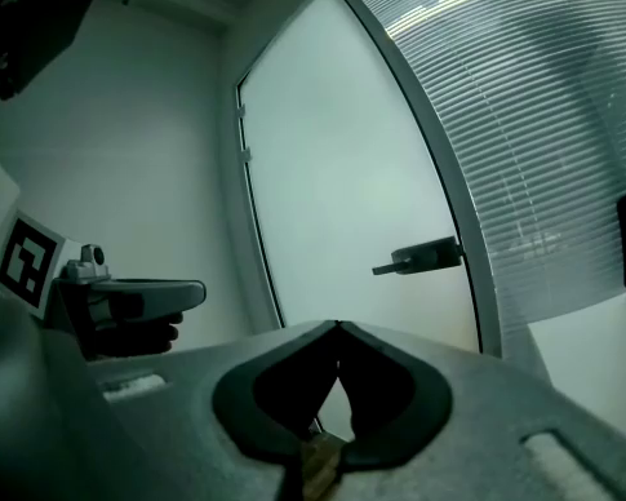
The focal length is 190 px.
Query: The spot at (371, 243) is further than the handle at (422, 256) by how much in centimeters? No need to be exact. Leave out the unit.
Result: 19
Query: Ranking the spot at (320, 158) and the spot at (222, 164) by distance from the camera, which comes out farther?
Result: spot at (222, 164)
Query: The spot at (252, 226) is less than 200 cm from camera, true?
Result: Yes
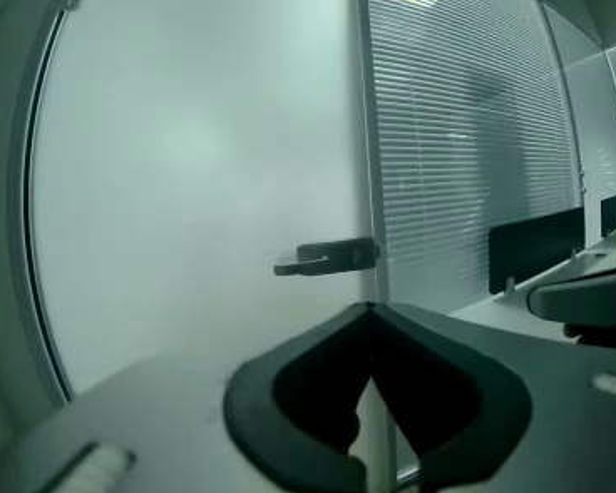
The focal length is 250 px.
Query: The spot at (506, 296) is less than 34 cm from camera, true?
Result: No
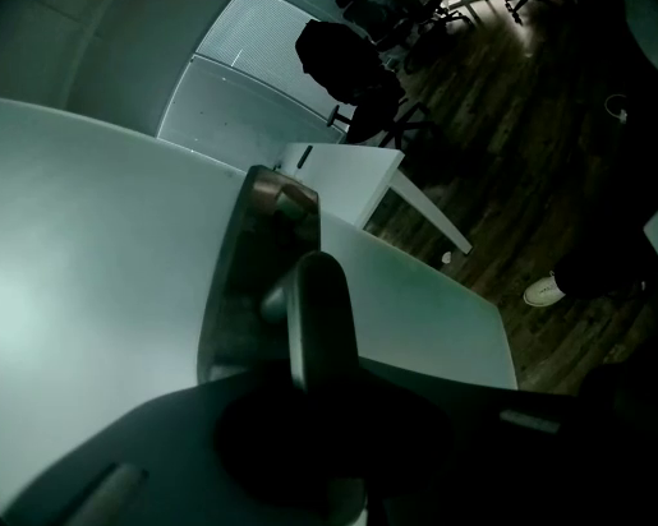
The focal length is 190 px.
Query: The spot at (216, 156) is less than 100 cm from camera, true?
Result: No
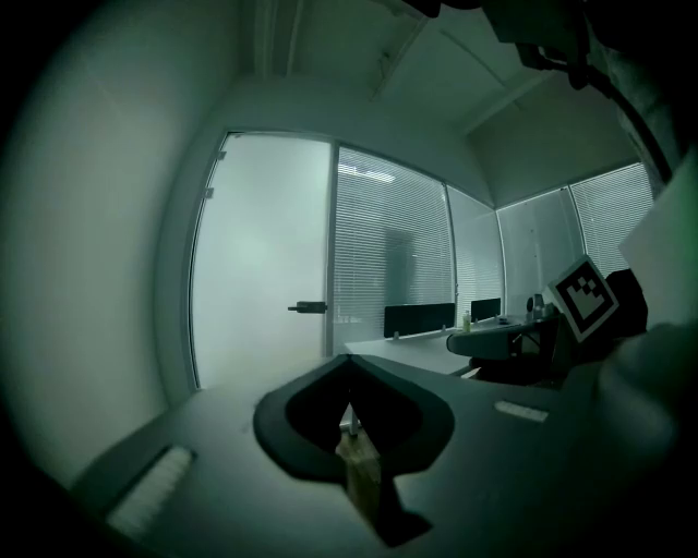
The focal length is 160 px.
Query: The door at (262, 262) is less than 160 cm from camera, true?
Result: Yes
